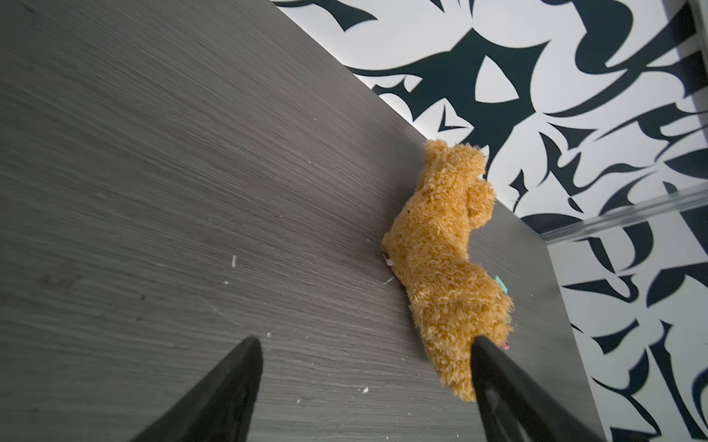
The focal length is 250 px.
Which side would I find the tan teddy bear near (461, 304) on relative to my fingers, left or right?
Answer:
Confirmed: right.
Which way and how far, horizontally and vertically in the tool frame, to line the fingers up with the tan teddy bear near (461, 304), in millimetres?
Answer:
It's 70 millimetres to the right and 45 millimetres down in the gripper's frame.
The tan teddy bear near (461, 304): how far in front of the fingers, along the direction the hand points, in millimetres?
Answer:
About 66 millimetres along the axis.
